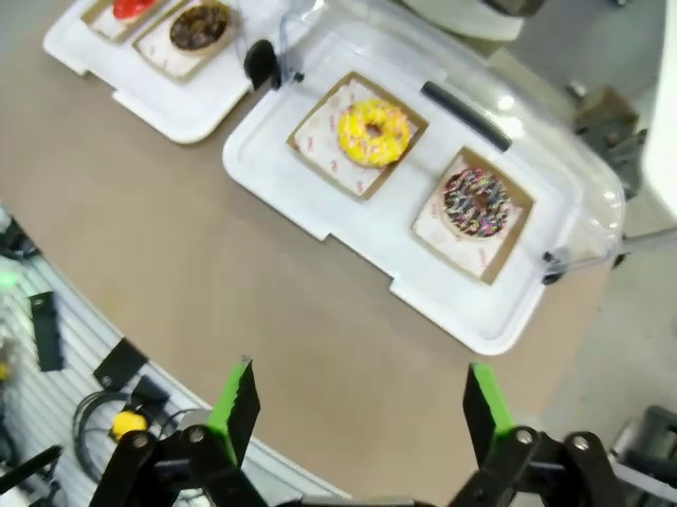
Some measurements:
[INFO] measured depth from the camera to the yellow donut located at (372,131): 473 millimetres
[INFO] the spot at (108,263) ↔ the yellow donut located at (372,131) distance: 399 millimetres
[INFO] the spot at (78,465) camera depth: 526 millimetres
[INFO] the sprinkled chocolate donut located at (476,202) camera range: 466 millimetres
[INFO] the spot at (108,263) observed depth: 461 millimetres
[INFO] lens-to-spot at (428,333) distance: 486 millimetres
